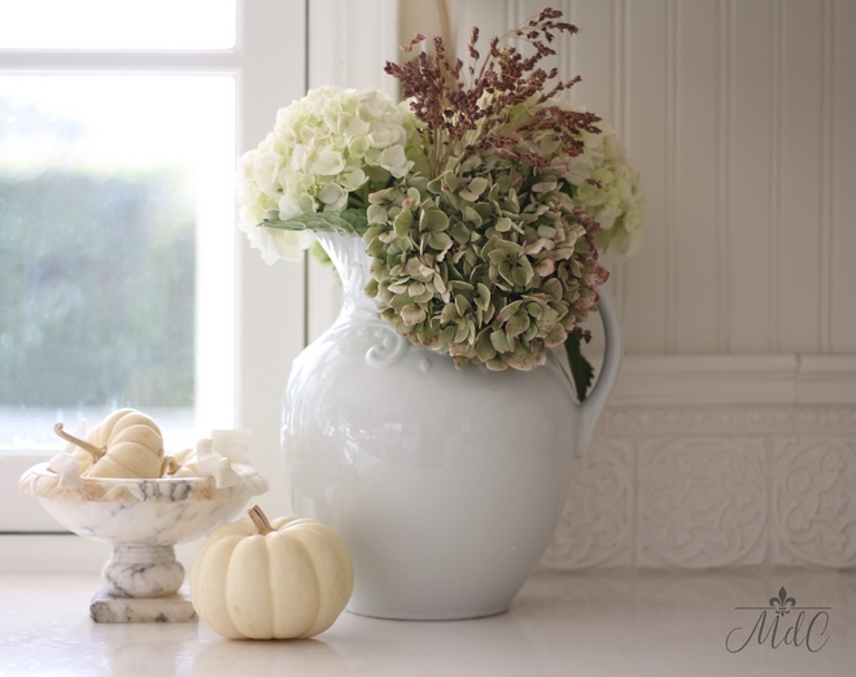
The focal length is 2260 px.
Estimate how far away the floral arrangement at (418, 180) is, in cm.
142.5
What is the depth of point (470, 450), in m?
1.436
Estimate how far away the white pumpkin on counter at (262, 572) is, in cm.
138.8
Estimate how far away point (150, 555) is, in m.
1.447
